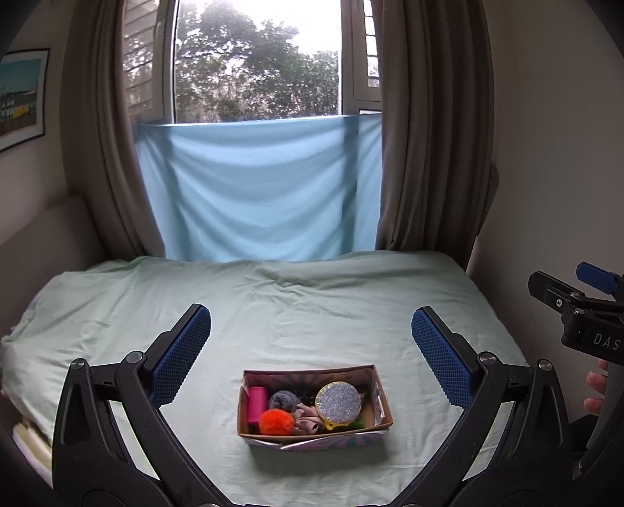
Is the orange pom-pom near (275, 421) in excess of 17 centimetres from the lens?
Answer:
yes
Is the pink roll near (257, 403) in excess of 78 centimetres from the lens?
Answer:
no
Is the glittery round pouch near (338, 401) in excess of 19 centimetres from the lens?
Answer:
yes
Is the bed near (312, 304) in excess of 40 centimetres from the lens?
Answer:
yes
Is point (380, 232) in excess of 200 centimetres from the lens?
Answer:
no
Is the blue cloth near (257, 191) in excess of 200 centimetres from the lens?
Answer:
no
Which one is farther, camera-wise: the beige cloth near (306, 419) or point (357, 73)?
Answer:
point (357, 73)
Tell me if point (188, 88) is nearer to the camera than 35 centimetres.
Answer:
no
